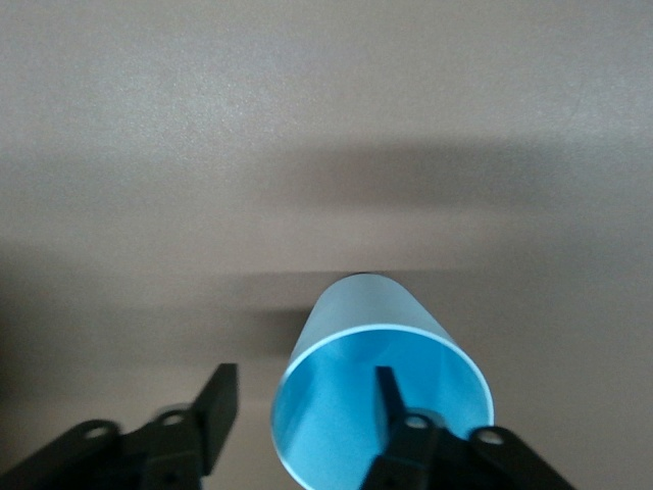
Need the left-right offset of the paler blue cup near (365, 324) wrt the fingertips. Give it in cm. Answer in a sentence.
My estimate is 2.3 centimeters right.
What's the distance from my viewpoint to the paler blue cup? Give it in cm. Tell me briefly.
Approximately 13.5 centimeters.
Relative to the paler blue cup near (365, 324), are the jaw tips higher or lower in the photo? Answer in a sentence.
In the photo, the jaw tips appear lower than the paler blue cup near (365, 324).
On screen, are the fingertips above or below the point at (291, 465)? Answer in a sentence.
The fingertips appear above the point at (291, 465) in the photo.
